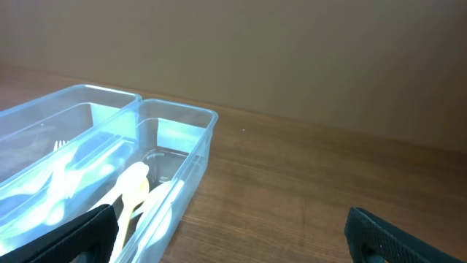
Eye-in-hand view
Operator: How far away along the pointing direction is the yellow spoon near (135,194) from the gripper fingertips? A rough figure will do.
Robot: ~18 centimetres
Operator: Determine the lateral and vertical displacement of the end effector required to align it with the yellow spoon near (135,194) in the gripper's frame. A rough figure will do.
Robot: 13 centimetres left, 14 centimetres down
